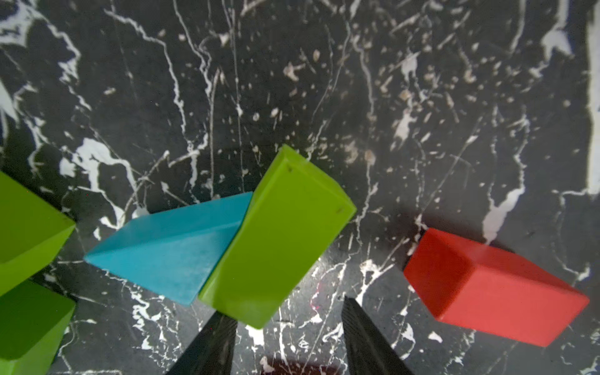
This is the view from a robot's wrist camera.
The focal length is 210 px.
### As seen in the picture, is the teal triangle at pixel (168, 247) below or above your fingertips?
Above.

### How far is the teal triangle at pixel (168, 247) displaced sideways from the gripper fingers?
4.2 cm to the left.

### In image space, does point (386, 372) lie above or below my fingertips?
Below.

